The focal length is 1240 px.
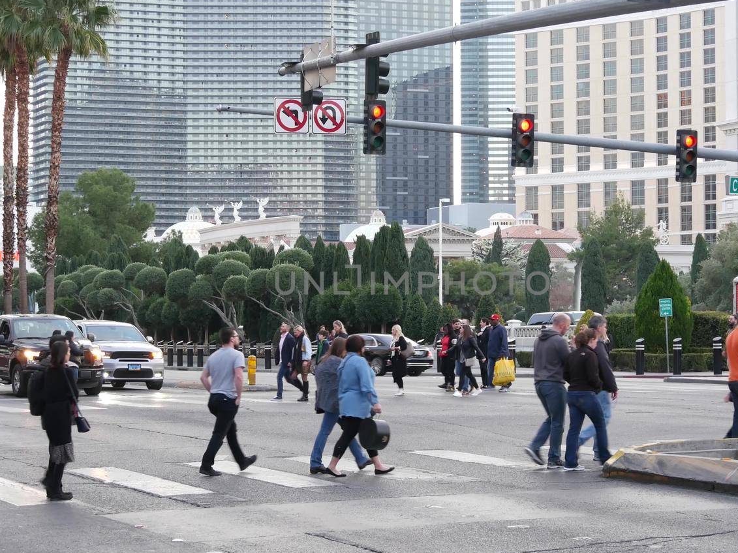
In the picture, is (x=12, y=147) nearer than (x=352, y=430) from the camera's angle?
No

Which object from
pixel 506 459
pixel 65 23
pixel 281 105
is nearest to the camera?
pixel 506 459

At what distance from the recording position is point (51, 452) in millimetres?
11817

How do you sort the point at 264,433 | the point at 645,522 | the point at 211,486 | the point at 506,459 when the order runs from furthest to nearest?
1. the point at 264,433
2. the point at 506,459
3. the point at 211,486
4. the point at 645,522

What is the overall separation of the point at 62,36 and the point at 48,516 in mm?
32113

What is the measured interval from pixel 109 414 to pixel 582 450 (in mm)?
9622

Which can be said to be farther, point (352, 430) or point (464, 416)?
point (464, 416)

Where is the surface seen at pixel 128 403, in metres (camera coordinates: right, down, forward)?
(-4.77, 2.53, 24.77)

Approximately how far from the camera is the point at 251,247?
235ft

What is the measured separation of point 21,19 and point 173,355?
2092cm

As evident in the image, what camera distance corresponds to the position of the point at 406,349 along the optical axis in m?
27.0

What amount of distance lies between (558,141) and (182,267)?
47.4 m

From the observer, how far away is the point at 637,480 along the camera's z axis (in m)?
12.7

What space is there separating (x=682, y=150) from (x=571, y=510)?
1449cm

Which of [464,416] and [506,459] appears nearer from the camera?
[506,459]

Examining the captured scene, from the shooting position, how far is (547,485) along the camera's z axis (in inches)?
492

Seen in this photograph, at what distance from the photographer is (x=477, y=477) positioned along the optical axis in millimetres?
13222

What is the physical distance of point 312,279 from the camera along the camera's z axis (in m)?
62.6

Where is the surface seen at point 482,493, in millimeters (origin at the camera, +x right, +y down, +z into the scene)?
(1100, 2110, 11958)

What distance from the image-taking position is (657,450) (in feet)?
44.5

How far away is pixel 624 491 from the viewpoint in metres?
12.0

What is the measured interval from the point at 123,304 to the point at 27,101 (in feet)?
87.9

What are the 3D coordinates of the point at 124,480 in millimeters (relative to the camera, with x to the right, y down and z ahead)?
(-2567, 2142, 13119)
